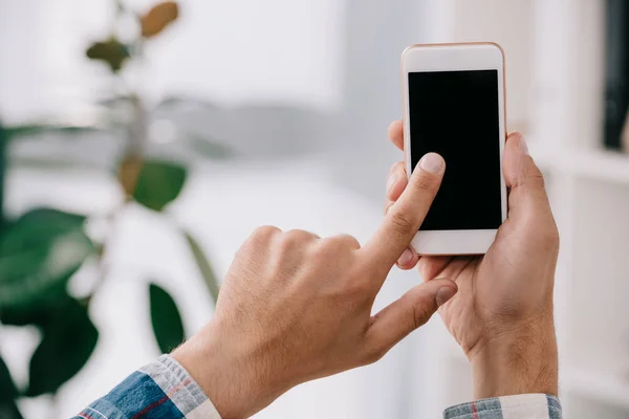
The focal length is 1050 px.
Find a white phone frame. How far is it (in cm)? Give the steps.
Location: (454, 63)
Edge pixels: (452, 44), (456, 254)
Size in the image = √((456 - 452)² + (254 - 44)²) = 210 px
Actual size ≈ 13.8 cm
Depth = focal length × actual size / size in the image = 1050 × 13.8 / 210 = 69.0 cm
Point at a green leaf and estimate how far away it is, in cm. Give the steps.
Location: (62, 349)
Edge pixels: (35, 396), (85, 306)
Size in the image = √((85 - 35)² + (396 - 306)²) = 103 px
Actual size ≈ 10.2 cm
Depth = focal length × actual size / size in the image = 1050 × 10.2 / 103 = 104.0 cm
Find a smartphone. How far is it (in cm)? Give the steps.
Location: (460, 137)
Edge pixels: (452, 45), (464, 252)
Size in the image = √((464 - 452)² + (252 - 45)²) = 207 px
Actual size ≈ 13.7 cm
Depth = focal length × actual size / size in the image = 1050 × 13.7 / 207 = 69.5 cm
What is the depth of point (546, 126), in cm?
101.6
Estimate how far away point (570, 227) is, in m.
1.002
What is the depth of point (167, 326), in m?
1.051
